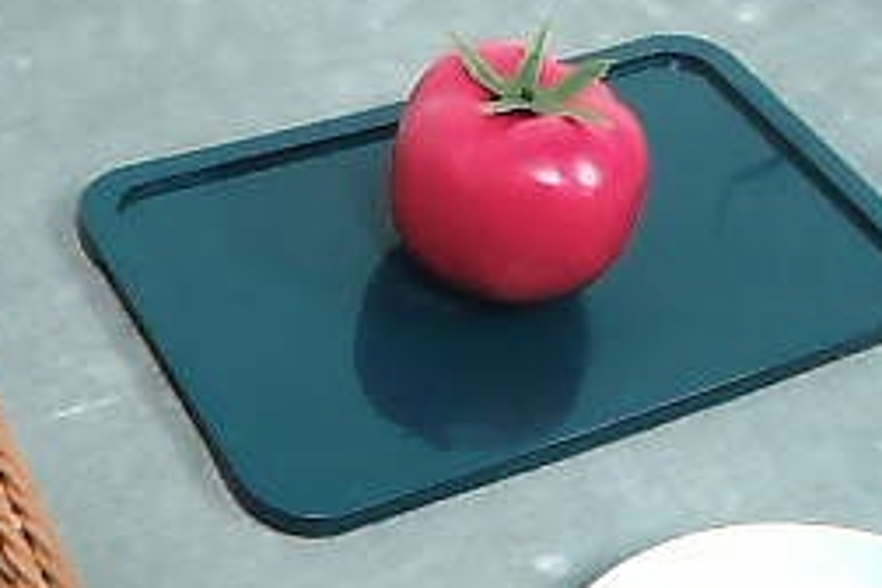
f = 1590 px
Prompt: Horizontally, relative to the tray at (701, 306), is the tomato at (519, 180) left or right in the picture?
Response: left

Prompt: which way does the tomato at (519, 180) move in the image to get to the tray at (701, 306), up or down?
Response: down

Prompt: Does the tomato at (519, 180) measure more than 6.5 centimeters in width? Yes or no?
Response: yes

